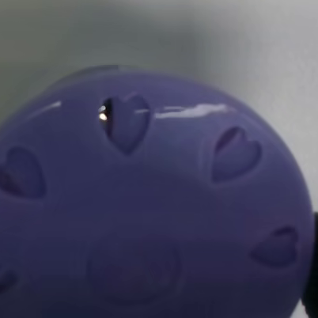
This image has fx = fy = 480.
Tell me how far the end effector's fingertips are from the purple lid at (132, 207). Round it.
3 cm
